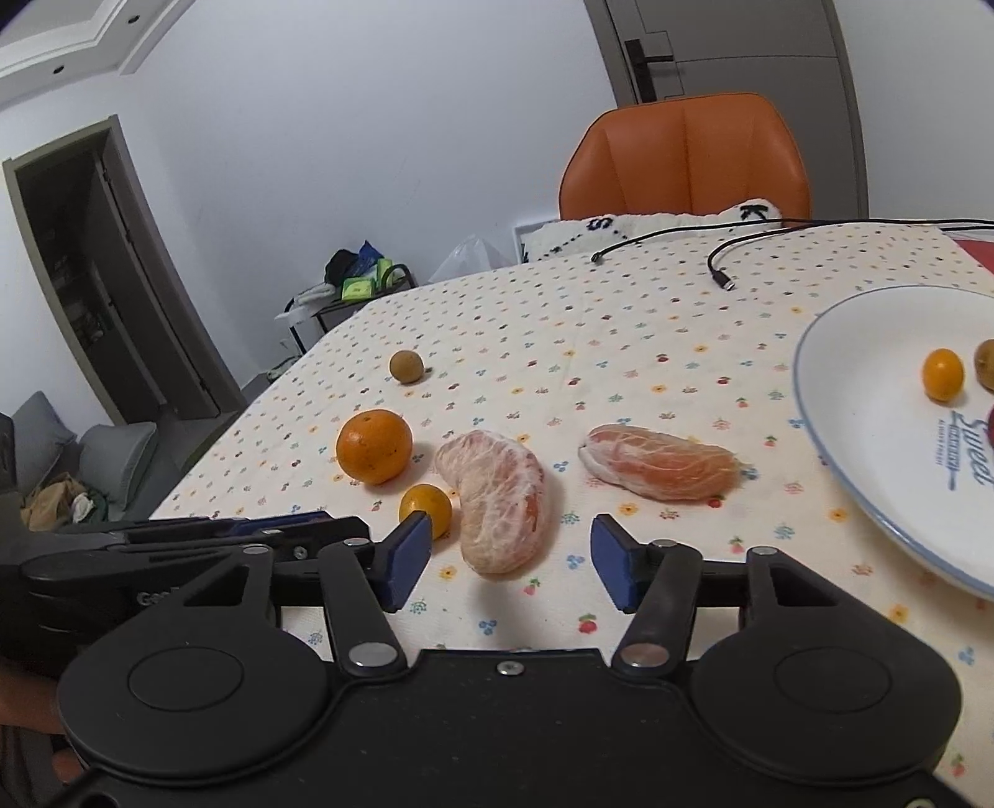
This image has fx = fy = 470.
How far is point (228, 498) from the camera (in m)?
0.290
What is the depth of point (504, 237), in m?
1.741
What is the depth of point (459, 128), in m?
1.510
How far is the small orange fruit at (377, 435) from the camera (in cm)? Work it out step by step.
Actual size ≈ 4.1 cm
Opposite edges: (362, 482), (386, 410)
Size in pixels = √((386 - 362)² + (482 - 410)²) = 76 px
Depth = focal length · actual size / size in pixels = 470 · 4.1 / 76 = 25.4 cm
